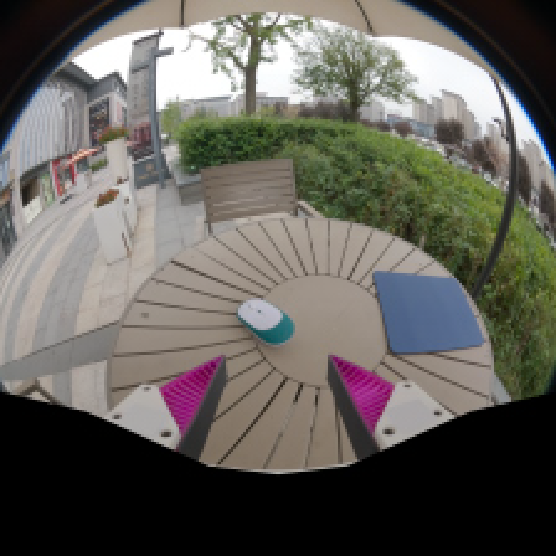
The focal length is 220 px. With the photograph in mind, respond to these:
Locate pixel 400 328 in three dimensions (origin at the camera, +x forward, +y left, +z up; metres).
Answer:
(0.328, -0.213, -0.090)

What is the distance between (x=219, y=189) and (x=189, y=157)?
2.349m

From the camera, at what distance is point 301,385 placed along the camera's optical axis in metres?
0.278

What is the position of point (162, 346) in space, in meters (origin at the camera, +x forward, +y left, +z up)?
(0.311, 0.192, -0.115)

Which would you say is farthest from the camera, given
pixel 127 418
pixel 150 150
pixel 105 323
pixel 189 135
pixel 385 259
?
pixel 150 150

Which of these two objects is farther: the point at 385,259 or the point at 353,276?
the point at 385,259

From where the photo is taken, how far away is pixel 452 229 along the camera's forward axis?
3.643ft

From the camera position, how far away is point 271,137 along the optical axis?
2.881 meters

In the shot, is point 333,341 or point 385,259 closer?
point 333,341

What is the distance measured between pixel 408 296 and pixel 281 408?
32.3 centimetres

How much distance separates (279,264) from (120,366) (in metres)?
0.384

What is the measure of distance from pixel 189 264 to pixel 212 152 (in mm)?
2914

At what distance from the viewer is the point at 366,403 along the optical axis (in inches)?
3.46

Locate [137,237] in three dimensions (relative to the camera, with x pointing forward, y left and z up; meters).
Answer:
(2.107, 1.632, 0.466)

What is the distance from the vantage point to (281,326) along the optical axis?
1.035 ft

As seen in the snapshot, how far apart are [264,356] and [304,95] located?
5.791 meters

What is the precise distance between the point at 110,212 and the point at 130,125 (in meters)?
3.401

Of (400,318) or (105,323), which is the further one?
(105,323)

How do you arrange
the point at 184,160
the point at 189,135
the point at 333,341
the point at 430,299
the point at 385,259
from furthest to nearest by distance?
the point at 184,160 > the point at 189,135 > the point at 385,259 > the point at 430,299 > the point at 333,341

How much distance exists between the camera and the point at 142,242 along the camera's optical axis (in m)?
2.001

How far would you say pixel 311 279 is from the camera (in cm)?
43.8

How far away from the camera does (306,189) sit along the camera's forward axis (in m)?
2.327

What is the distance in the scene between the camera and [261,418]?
23.4 centimetres
